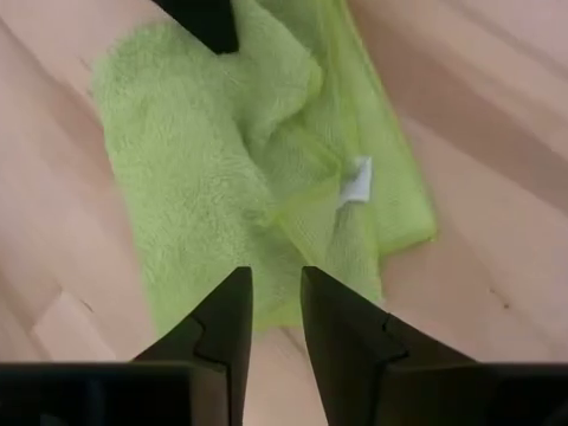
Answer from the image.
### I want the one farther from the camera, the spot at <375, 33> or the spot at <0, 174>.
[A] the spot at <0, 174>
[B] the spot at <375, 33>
[A]

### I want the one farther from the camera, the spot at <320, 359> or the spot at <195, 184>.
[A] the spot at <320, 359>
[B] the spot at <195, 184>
[B]

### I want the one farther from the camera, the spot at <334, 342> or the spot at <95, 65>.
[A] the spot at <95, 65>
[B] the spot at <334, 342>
[A]

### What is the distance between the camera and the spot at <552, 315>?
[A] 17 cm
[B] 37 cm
[A]

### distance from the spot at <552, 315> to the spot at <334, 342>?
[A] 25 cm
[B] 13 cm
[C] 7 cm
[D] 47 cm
[B]

